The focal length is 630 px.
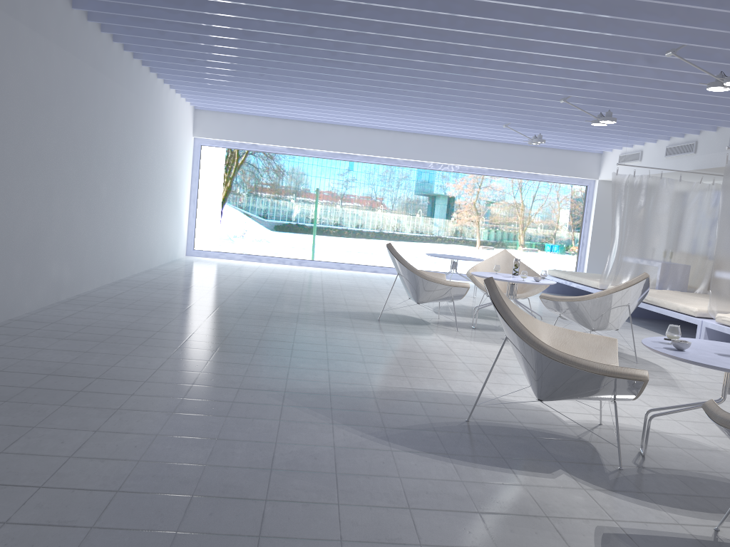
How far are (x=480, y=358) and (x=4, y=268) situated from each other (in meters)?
3.51

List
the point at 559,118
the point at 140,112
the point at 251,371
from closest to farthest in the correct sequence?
1. the point at 251,371
2. the point at 140,112
3. the point at 559,118

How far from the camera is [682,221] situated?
839 centimetres

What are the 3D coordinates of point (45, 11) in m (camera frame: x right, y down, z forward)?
(-2.39, -1.96, 4.72)

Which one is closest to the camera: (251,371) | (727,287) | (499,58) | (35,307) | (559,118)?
(251,371)

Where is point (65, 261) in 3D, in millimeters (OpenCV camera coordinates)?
(-2626, -103, 5537)

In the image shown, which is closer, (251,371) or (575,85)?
(251,371)

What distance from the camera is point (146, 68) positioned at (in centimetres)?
747

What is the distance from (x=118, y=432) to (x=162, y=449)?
265mm

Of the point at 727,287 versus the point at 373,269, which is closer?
the point at 727,287

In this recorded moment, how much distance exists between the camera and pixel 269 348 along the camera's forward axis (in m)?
4.47

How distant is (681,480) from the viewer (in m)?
2.74

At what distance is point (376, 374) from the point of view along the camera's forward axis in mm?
4050

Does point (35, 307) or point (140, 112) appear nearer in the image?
point (35, 307)

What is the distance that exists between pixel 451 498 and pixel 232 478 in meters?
0.81

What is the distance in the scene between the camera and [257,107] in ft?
32.1

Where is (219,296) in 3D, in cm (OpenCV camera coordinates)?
(-153, 24, 663)

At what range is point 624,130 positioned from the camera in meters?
8.50

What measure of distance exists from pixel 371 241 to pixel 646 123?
603 centimetres

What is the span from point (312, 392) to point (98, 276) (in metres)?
3.85

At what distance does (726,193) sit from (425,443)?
474 cm

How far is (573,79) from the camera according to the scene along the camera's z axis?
5.94 metres

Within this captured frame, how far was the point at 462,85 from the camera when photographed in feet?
22.6
